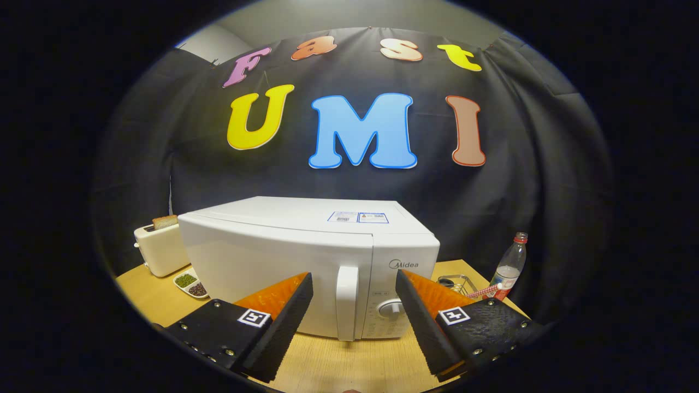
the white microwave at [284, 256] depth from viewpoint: 16 centimeters.
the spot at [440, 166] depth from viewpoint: 49 centimeters.
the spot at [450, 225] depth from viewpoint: 51 centimeters.
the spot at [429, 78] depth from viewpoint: 45 centimeters.
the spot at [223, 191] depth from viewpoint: 57 centimeters.
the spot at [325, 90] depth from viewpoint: 51 centimeters.
